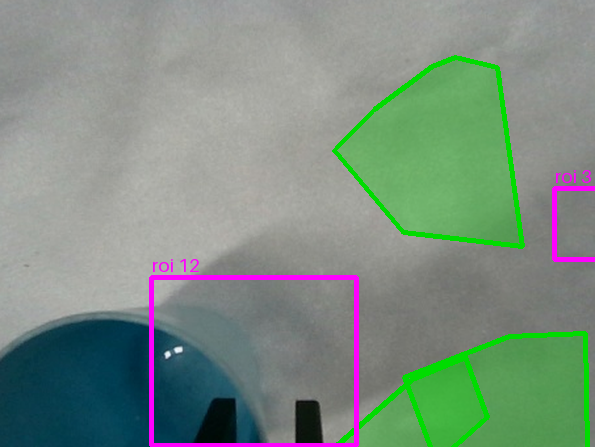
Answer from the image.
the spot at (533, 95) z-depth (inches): 8
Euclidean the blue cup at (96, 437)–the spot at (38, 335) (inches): 2
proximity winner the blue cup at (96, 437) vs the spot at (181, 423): blue cup at (96, 437)
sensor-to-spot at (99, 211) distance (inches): 8
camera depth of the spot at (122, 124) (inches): 8
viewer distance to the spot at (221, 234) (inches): 8
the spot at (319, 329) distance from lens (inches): 8
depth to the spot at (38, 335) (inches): 5
